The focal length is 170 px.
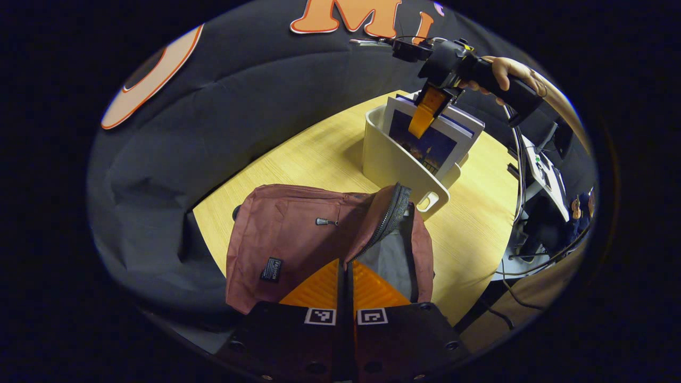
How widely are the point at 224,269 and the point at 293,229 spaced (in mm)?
232

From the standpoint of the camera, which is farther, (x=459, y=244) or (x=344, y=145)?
(x=344, y=145)

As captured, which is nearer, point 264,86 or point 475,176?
point 264,86

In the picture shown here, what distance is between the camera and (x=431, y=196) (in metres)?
0.400

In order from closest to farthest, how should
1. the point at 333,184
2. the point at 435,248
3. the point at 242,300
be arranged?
the point at 242,300 → the point at 435,248 → the point at 333,184

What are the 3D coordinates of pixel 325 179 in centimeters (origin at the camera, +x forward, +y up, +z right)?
(44.1, 4.7, -3.8)

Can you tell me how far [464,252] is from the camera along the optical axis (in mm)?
323

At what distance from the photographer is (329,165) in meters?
0.466

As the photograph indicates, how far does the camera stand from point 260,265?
0.790ft

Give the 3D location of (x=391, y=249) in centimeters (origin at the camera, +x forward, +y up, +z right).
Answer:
(31.2, -12.2, 10.3)

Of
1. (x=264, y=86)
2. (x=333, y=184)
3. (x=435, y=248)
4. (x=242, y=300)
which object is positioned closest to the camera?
(x=242, y=300)

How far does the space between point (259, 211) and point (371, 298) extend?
0.847 feet

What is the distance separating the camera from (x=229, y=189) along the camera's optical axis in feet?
1.355

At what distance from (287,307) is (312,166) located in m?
0.429

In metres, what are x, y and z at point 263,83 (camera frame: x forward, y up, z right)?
(0.258, 0.266, -0.160)

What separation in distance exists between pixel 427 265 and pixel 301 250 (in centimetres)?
24.8

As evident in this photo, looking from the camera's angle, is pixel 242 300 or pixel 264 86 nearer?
pixel 242 300

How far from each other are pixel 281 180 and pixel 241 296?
33.6cm

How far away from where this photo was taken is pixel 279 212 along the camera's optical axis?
0.285 meters

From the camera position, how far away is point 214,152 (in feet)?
1.003

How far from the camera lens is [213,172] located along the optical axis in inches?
13.65

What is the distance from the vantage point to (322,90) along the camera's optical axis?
404mm

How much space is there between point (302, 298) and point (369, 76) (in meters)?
0.683
